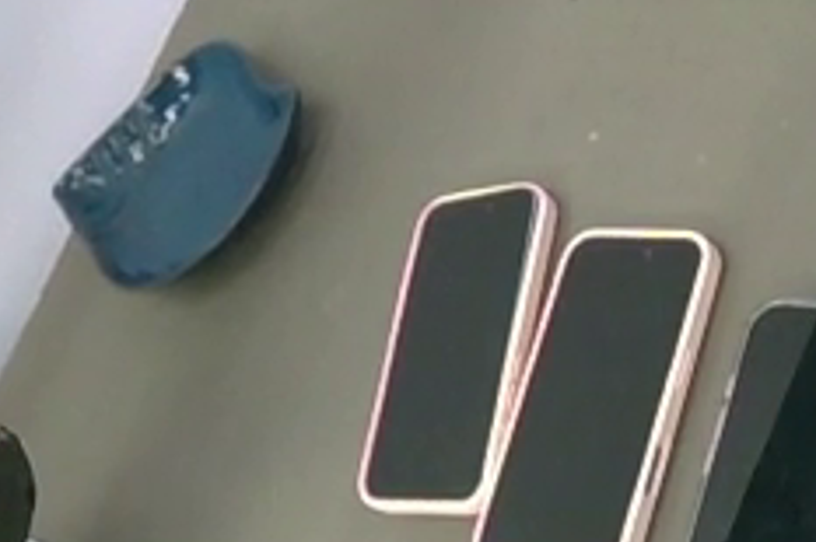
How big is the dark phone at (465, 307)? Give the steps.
True span ≈ 15.1 cm
Edge pixels: (415, 509), (495, 190)
Apparent span = √((495 − 415)² + (509 − 190)²) = 329 px
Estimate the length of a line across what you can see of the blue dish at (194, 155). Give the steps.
True span ≈ 15.3 cm
Edge pixels: (95, 258), (276, 77)
Apparent span = √((276 − 95)² + (258 − 77)²) = 256 px
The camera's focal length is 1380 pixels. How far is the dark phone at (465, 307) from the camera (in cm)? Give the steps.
Depth = focal length × true span / apparent span = 1380 × 15.1 / 329 = 63.3 cm
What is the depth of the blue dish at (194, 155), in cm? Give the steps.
Depth = focal length × true span / apparent span = 1380 × 15.3 / 256 = 82.5 cm
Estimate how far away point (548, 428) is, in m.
0.558
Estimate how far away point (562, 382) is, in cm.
56.2
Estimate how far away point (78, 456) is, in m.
0.783
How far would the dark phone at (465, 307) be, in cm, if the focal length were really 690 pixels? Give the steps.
Depth = focal length × true span / apparent span = 690 × 15.1 / 329 = 31.7 cm
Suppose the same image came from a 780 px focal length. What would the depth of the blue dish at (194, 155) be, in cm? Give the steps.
Depth = focal length × true span / apparent span = 780 × 15.3 / 256 = 46.6 cm
